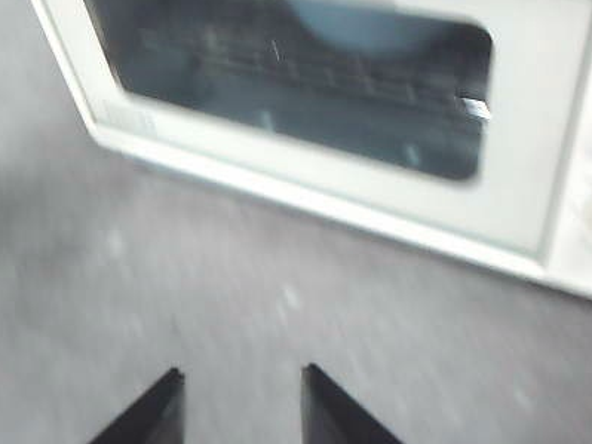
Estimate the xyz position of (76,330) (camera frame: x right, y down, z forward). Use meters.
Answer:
(-0.126, 0.062, 0.374)

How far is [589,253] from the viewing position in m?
0.307

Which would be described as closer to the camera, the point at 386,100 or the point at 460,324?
the point at 386,100

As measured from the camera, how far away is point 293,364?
1.137ft

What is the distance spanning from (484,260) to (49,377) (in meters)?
0.237

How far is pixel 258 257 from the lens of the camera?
398 millimetres

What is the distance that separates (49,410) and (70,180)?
7.14 inches

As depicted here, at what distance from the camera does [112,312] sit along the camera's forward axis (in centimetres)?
38.1

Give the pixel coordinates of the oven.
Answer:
[377,67]

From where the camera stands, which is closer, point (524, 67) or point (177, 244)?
point (524, 67)

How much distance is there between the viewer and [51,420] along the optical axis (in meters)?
0.336

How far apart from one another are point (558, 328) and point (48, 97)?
41.6cm

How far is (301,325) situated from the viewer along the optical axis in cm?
36.2

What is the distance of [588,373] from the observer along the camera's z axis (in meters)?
0.328

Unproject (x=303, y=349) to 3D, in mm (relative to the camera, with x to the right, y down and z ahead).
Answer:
(4, 67, 352)

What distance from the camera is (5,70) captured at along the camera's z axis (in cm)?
57.5

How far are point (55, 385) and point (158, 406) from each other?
277mm
